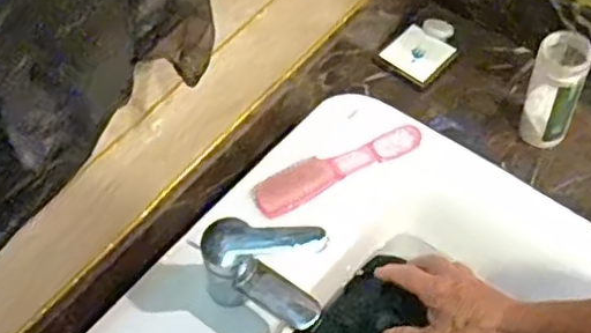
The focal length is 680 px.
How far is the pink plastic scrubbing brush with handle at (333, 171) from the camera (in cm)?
73.4
